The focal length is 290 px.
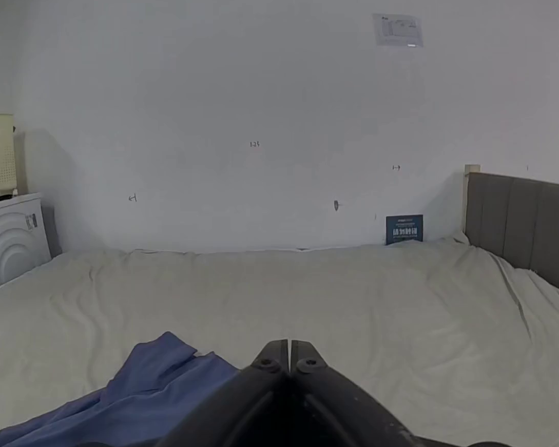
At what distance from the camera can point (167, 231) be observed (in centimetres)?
135.0

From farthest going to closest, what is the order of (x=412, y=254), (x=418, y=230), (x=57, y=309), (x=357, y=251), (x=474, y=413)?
(x=418, y=230)
(x=357, y=251)
(x=412, y=254)
(x=57, y=309)
(x=474, y=413)

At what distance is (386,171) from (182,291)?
93.7cm

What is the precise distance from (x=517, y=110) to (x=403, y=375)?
1394 mm

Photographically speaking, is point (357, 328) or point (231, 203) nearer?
point (357, 328)

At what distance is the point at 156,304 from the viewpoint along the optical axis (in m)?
0.771

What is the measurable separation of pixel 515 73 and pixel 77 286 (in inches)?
83.74

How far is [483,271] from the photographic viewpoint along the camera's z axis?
2.461 feet

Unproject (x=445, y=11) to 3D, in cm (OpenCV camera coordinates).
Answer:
(77.3, -100.9, 98.4)

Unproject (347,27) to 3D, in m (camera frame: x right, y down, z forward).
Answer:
(0.290, -0.859, 1.069)

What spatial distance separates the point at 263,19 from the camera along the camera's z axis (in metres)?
1.097

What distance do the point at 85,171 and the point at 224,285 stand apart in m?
1.086

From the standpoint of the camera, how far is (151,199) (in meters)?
1.328

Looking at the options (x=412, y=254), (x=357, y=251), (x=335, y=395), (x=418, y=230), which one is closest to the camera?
(x=335, y=395)

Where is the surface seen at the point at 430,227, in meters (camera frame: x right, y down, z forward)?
(0.689, 0.021, 1.212)

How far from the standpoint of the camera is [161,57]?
1179 mm

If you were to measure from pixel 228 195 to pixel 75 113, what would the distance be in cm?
102.5

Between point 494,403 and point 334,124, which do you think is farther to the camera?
point 334,124

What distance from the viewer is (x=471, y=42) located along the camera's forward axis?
1.003 metres

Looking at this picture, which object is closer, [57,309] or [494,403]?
[494,403]

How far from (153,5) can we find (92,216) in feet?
3.793

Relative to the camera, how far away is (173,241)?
4.446 feet

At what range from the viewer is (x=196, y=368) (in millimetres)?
497
